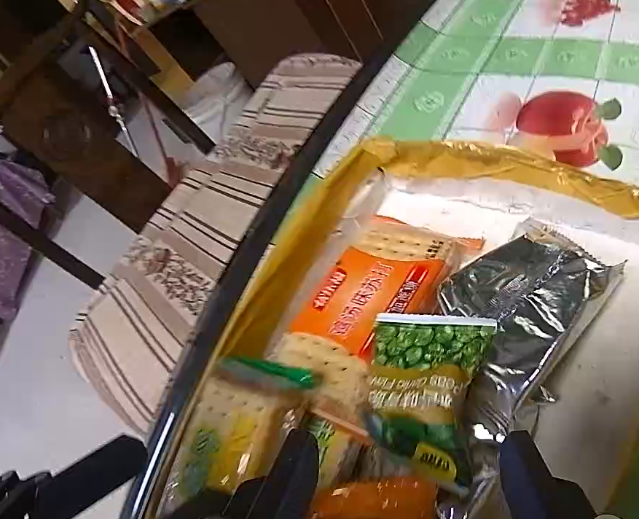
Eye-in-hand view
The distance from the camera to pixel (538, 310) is 7 inches.
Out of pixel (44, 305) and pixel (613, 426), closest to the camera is pixel (613, 426).
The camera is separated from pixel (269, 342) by 9 inches.
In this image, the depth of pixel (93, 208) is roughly 106 inches.
